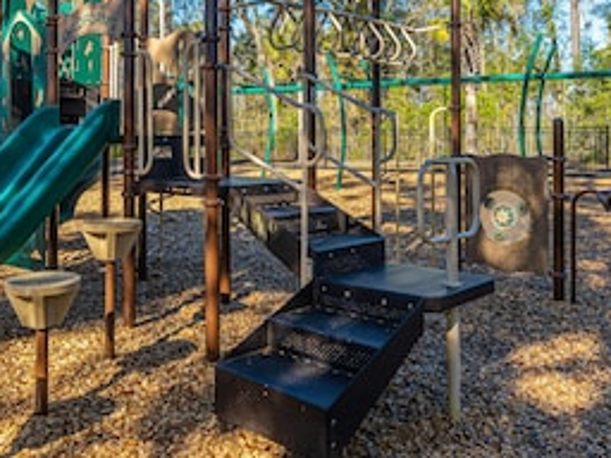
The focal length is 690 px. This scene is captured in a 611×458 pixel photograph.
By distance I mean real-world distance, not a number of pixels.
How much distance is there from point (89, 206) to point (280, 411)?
9.12 metres

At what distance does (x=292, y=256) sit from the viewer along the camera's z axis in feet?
13.5

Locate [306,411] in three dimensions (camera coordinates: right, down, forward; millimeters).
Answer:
(-7, 733, 2895)

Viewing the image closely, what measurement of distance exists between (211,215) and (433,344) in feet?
5.93

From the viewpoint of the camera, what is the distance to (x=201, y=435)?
3.49 m

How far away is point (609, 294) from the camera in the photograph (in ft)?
19.9

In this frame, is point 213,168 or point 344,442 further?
point 213,168

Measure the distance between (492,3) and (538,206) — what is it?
20.5 meters

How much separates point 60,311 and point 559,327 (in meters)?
3.53

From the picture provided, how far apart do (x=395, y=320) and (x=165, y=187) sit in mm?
2347

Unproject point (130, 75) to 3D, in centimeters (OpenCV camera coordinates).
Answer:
(-131, -115, 493)

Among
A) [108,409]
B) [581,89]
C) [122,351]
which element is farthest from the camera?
[581,89]

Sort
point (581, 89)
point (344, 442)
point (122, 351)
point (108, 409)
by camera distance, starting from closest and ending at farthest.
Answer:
point (344, 442) < point (108, 409) < point (122, 351) < point (581, 89)

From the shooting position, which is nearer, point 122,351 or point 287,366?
point 287,366

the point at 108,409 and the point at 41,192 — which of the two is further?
the point at 41,192

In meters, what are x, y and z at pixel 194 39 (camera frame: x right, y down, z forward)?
(-0.76, -1.29, 4.51)

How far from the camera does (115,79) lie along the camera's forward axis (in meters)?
6.03

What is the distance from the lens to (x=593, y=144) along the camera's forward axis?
21.3m

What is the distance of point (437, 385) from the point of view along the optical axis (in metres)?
4.17

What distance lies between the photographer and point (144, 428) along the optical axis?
3.55 metres

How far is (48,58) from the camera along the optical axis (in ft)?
18.1

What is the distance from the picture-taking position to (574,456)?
340 cm

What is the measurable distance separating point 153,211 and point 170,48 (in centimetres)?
565
